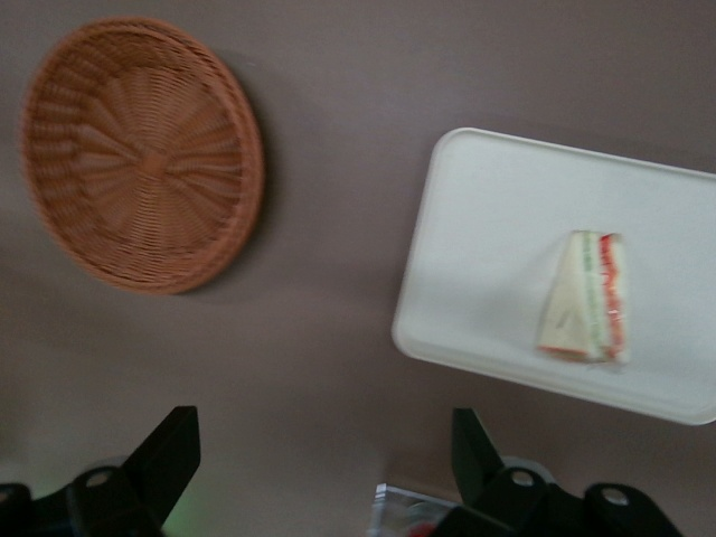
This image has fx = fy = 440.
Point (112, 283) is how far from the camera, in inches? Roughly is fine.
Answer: 20 in
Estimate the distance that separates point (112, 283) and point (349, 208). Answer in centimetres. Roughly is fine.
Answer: 29 cm
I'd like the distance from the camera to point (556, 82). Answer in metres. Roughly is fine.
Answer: 0.44 m
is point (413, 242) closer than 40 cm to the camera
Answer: No
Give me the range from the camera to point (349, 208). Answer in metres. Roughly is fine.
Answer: 0.50 m
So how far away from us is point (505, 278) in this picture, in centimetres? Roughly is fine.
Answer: 49 cm
